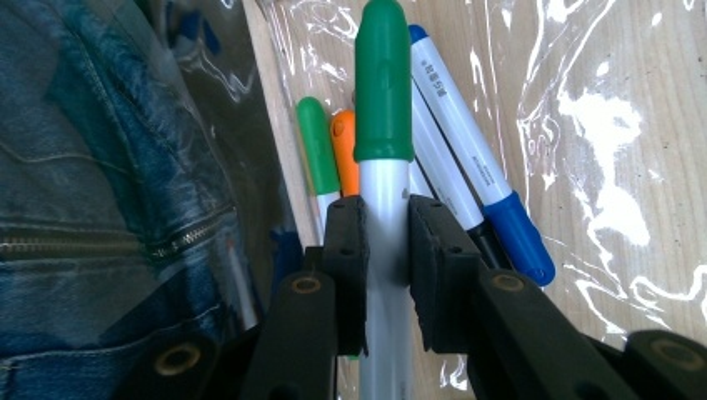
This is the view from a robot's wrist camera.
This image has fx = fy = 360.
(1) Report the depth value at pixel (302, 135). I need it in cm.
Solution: Roughly 17.5 cm.
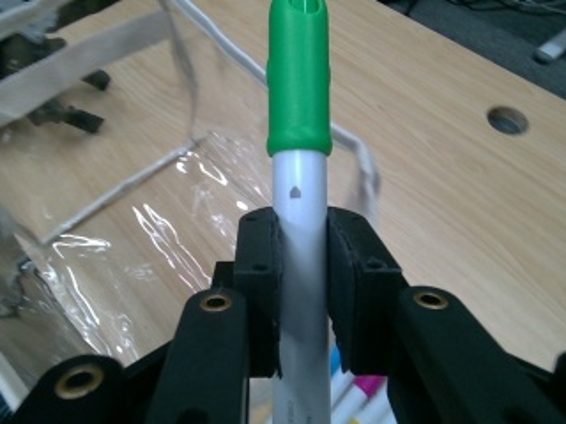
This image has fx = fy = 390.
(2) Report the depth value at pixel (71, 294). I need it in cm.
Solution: Roughly 34.6 cm.
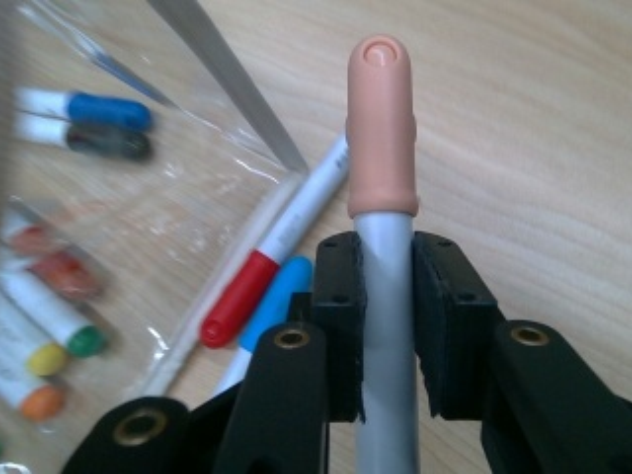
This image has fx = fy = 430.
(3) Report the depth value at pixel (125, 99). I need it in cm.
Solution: Roughly 24.1 cm.
